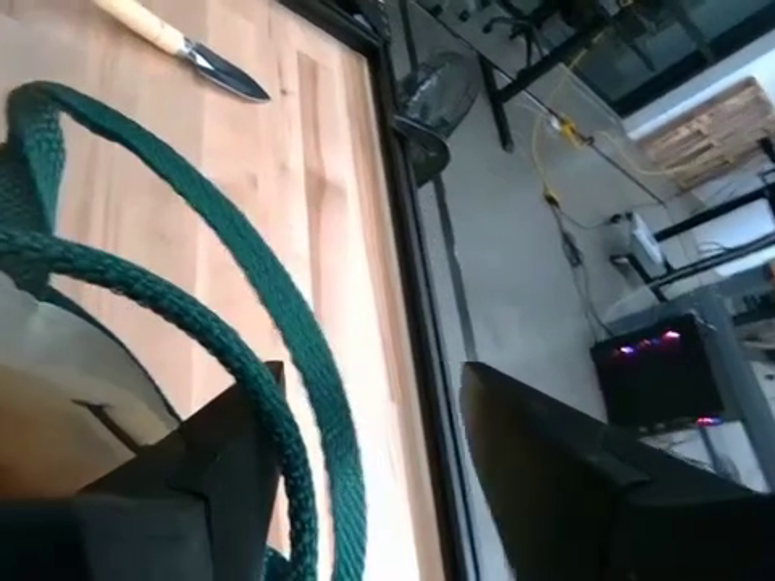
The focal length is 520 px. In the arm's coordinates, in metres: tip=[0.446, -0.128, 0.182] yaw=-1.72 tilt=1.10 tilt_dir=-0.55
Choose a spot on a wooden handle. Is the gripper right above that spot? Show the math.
Wooden handle: pixel (155, 33)
Spot straight below the gripper: (102, 516)
Gap right in the picture: about -0.048 m, after correcting for the viewing angle (in raw pixels, the point is right of the landing spot)
Gap up in the picture: about 0.300 m
Picture right, in the arm's axes = (cos(yaw), sin(yaw)) = (cos(-1.72), sin(-1.72)) = (-0.149, -0.989)
Picture up, in the arm's axes = (-sin(yaw), cos(yaw)) = (0.989, -0.149)
Move = gap right * picture right + gap up * picture up = -0.048 * (-0.149, -0.989) + 0.300 * (0.989, -0.149) = (0.304, 0.003) m
Goal = tip + move = (0.446, -0.128) + (0.304, 0.003) = (0.750, -0.125) m
Length of the move = sqrt(0.304^2 + 0.003^2) = 0.304 m
Lined up (within 0.02 m)? 0.304 >= 0.02, so no
